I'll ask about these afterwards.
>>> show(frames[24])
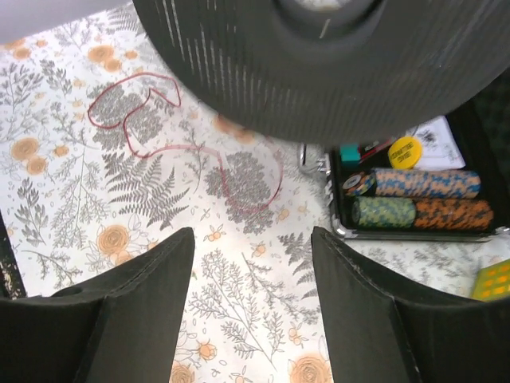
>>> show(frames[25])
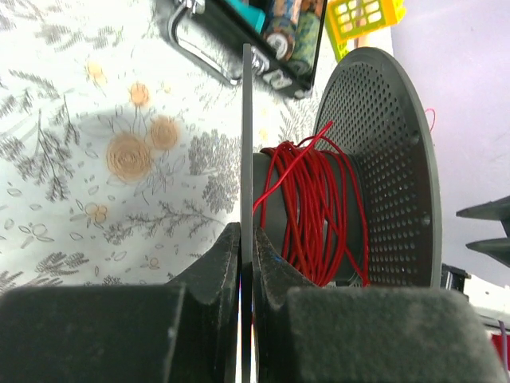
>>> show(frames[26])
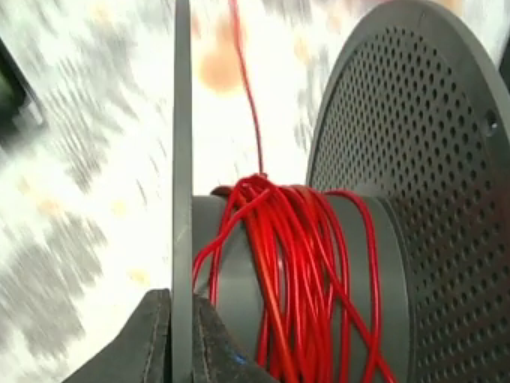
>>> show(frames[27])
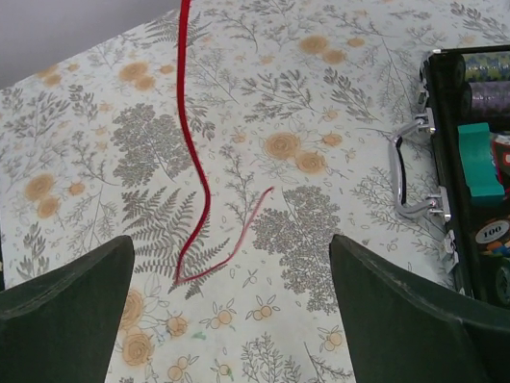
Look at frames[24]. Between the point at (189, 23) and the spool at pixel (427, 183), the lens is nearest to the point at (189, 23).
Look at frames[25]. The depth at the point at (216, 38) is 0.33 m.
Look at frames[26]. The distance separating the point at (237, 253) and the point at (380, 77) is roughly 0.08 m.
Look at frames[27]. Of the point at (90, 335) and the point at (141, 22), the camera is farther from the point at (141, 22).
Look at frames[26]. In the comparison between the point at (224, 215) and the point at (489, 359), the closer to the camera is the point at (489, 359).
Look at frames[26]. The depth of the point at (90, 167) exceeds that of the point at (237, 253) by 0.34 m.
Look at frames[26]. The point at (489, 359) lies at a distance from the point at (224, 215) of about 0.07 m.
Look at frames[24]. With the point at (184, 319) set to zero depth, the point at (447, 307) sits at -0.32 m.
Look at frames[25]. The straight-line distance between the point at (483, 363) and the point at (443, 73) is 0.88 m.
